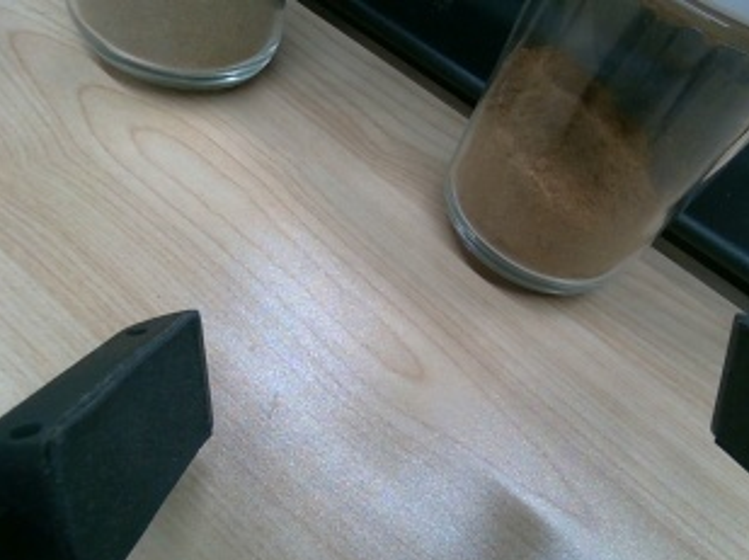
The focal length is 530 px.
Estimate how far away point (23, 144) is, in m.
0.131
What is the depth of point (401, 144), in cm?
17.7
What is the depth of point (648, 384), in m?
0.146
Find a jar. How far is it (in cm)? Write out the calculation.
Position in the image: (185, 42)
Edges: (90, 44), (277, 44)
Size in pixels = 277 - 90 = 187 px
True size ≈ 5.2 cm
Depth = focal length · true size / size in pixels = 530 · 5.2 / 187 = 14.7 cm
